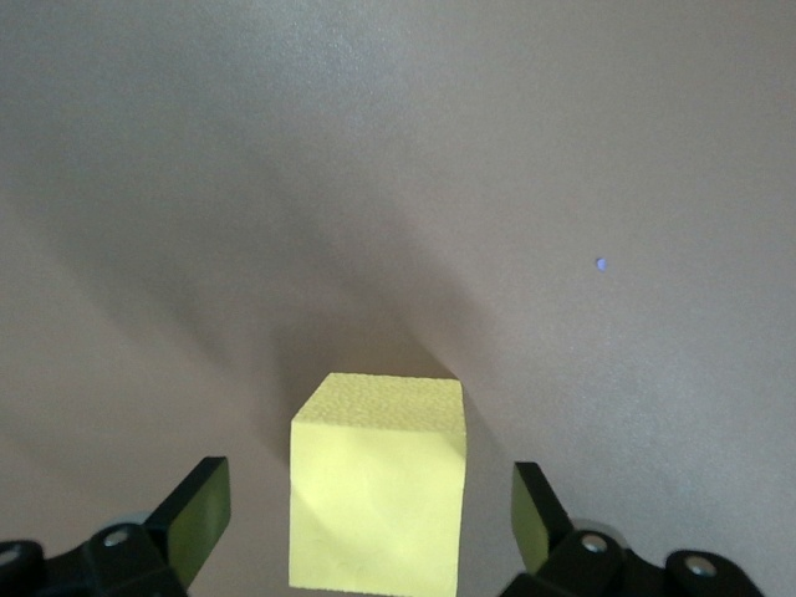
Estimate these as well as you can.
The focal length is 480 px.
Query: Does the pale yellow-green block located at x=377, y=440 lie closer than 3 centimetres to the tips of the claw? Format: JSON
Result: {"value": true}
